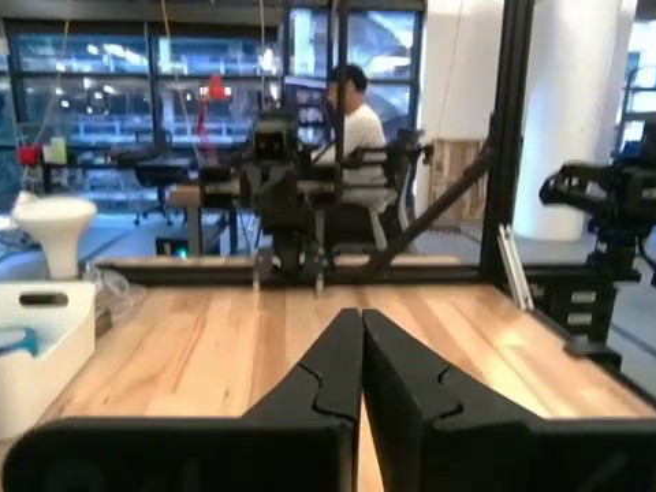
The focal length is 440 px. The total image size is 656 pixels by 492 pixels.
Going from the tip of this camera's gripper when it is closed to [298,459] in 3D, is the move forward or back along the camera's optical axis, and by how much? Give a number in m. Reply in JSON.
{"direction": "back", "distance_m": 0.074}

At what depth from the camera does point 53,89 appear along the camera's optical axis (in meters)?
4.136

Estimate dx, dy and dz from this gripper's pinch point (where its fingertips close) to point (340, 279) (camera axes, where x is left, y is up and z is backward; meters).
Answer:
(-0.014, -0.038, -0.665)

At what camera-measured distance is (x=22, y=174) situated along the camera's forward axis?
3627 millimetres

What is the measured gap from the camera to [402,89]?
4.365m

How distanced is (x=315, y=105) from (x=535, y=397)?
9.553ft

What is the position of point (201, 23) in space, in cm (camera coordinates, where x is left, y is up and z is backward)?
(117.0, 205.6, -407.8)

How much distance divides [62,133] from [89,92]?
48.4 centimetres

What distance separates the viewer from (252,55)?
414.9cm

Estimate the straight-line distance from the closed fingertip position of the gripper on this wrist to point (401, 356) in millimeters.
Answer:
31

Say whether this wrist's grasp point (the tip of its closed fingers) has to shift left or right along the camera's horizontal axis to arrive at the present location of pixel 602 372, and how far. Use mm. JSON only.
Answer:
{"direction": "right", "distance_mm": 304}

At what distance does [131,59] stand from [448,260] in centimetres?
422.7

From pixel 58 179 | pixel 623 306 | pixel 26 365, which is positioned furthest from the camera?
pixel 58 179

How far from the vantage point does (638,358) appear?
2214mm

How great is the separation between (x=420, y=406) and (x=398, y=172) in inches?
80.67

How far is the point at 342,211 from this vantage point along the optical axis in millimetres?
2006

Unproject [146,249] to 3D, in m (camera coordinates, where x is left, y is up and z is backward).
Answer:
(1.377, -0.026, -3.341)

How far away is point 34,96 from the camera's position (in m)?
4.156

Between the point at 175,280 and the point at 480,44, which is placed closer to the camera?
the point at 175,280

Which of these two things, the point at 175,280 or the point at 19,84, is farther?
the point at 19,84

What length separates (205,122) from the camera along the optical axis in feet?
13.787

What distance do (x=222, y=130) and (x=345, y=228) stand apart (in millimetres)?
2728

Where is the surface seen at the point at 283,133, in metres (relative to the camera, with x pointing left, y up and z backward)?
(0.059, 0.149, -0.585)

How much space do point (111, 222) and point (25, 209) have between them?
4056 millimetres

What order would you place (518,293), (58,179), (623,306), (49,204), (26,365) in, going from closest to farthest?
(26,365)
(49,204)
(518,293)
(623,306)
(58,179)

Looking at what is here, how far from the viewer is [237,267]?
31.98 inches

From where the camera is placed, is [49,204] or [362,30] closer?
[49,204]
